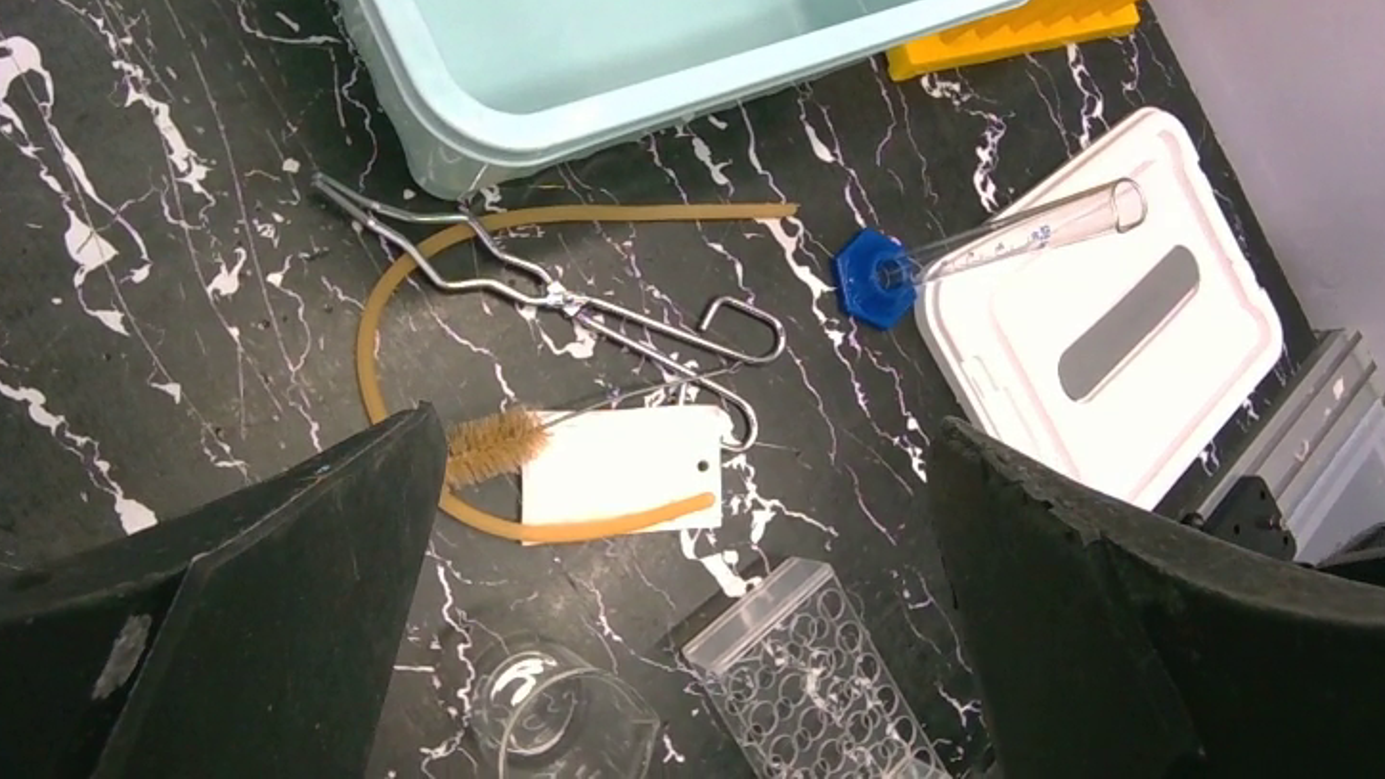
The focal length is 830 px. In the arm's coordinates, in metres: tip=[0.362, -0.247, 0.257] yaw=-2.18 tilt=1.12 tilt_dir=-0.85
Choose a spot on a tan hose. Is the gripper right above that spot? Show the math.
Tan hose: pixel (578, 531)
Going straight down, the gripper lands at: (444, 458)
Offset right in the image ≈ 0.059 m
Offset up in the image ≈ -0.032 m
Image right, in the arm's axes = (cos(yaw), sin(yaw)) = (cos(-2.18), sin(-2.18)) = (-0.572, -0.820)
Image up, in the arm's axes = (-sin(yaw), cos(yaw)) = (0.820, -0.572)
Move = offset right × image right + offset up × image up = 0.059 × (-0.572, -0.820) + (-0.032) × (0.820, -0.572) = (-0.060, -0.030) m
Goal = tip + move = (0.362, -0.247) + (-0.060, -0.030) = (0.302, -0.277) m
Distance to move = √((-0.060)² + (-0.030)²) = 0.067 m
Lined up (within 0.02 m)? 0.067 ≥ 0.02, so no
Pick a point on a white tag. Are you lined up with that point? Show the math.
White tag: pixel (624, 462)
Going straight down, the gripper lands at: (444, 458)
Offset right in the image ≈ 0.081 m
Offset up in the image ≈ -0.001 m
Image right, in the arm's axes = (cos(yaw), sin(yaw)) = (cos(-2.18), sin(-2.18)) = (-0.572, -0.820)
Image up, in the arm's axes = (-sin(yaw), cos(yaw)) = (0.820, -0.572)
Move = offset right × image right + offset up × image up = 0.081 × (-0.572, -0.820) + (-0.001) × (0.820, -0.572) = (-0.047, -0.066) m
Goal = tip + move = (0.362, -0.247) + (-0.047, -0.066) = (0.315, -0.313) m
Distance to move = √((-0.047)² + (-0.066)²) = 0.081 m
Lined up (within 0.02 m)? 0.081 ≥ 0.02, so no
